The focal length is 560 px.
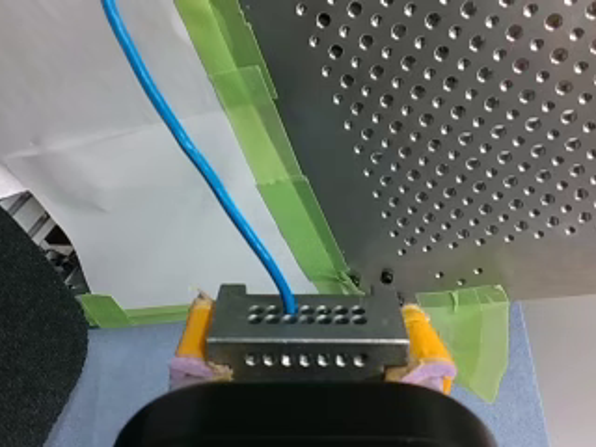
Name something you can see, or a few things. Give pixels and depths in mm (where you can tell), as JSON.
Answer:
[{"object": "blue cable", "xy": [183, 140]}, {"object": "perforated table", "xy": [509, 140], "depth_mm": 357}, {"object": "connector", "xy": [306, 351]}]

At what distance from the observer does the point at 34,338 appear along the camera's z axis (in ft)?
1.87

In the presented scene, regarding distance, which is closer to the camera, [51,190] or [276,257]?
[276,257]

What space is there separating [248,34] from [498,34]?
14.8cm

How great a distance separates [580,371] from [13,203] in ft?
1.95

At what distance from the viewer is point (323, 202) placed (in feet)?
1.42

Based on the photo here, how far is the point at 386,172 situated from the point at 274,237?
0.12 metres

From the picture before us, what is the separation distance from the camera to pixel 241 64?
0.37 meters

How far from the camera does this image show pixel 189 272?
1.777 feet

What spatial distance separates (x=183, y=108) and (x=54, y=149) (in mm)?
162

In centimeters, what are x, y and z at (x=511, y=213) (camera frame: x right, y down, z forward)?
(15.0, -0.7, 39.4)

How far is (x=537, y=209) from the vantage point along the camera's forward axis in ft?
1.27

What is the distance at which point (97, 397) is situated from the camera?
0.73 meters

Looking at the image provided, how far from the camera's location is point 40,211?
0.59 metres

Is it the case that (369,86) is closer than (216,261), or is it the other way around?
(369,86)

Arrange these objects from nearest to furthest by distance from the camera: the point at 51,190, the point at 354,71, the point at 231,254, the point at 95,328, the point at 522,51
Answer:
the point at 522,51, the point at 354,71, the point at 231,254, the point at 51,190, the point at 95,328

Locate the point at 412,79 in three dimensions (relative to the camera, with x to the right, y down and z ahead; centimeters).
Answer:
(7.0, -8.9, 34.7)

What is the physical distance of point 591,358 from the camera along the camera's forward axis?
541 mm
